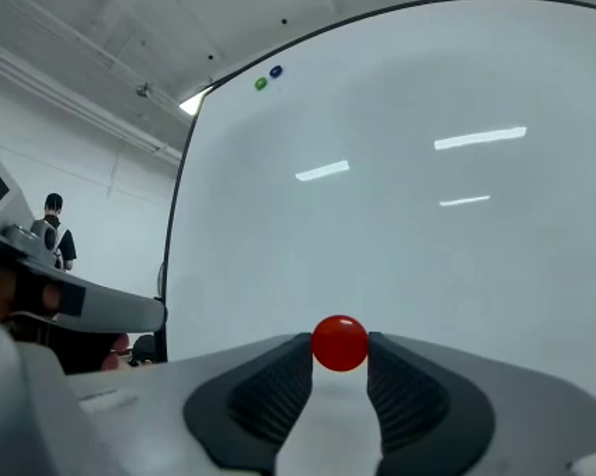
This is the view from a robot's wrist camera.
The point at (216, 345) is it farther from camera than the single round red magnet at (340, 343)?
Yes
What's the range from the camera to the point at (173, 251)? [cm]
44.5cm
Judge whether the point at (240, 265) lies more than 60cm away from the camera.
No
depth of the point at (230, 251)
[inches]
13.2in
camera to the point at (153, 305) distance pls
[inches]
5.9in
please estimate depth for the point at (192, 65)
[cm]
220.4cm
